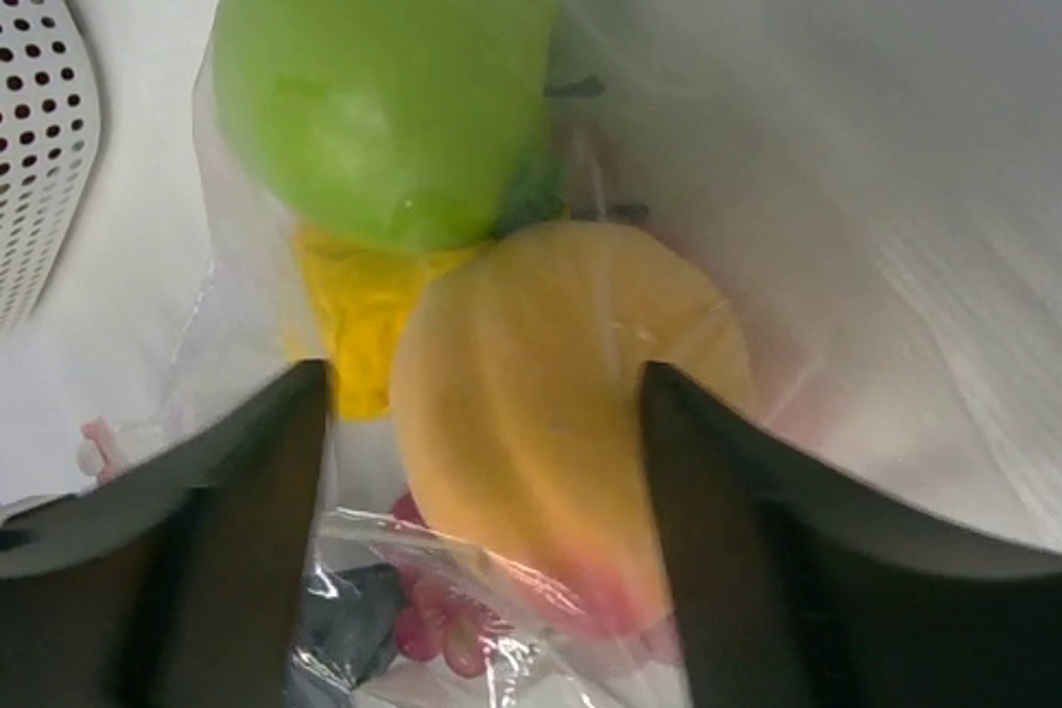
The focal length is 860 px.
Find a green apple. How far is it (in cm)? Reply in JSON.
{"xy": [387, 12], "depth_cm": 15.1}
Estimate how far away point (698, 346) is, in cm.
15.7
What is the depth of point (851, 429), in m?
0.19
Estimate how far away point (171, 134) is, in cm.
35.8
